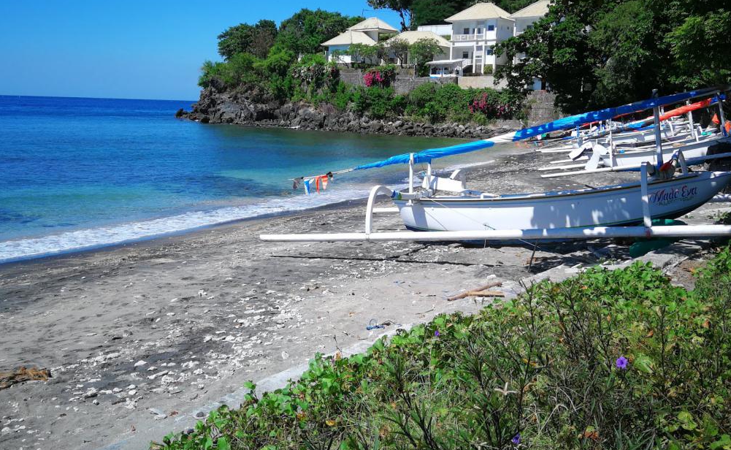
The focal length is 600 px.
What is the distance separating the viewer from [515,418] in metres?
3.32

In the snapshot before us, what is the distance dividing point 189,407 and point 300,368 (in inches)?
48.1

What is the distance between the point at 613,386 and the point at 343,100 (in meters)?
71.3

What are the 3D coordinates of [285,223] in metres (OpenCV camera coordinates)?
(-2.42, -0.04, 18.28)

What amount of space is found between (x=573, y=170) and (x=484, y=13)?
51552 mm

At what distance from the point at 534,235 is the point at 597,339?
622 centimetres

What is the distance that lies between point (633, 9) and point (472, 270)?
119 ft

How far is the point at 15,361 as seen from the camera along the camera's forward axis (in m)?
8.10

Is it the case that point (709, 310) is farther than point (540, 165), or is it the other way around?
point (540, 165)

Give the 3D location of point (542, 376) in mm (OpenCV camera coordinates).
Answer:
(1089, 934, 3745)

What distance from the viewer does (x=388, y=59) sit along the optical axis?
7944 cm

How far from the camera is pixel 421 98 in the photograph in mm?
65578

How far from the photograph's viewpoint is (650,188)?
36.6ft

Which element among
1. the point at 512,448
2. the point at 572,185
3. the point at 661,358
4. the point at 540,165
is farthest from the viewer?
the point at 540,165

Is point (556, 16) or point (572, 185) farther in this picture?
point (556, 16)

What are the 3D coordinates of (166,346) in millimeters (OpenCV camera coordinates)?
(-2719, 1662, 8220)

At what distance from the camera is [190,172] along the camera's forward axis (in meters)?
34.0

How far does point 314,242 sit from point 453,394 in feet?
36.0

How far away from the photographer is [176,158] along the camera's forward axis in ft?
136

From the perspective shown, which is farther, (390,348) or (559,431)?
(390,348)

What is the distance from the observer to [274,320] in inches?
356

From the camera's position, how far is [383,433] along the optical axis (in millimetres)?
3845

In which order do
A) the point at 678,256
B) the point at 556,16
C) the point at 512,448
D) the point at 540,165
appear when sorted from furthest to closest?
the point at 556,16, the point at 540,165, the point at 678,256, the point at 512,448
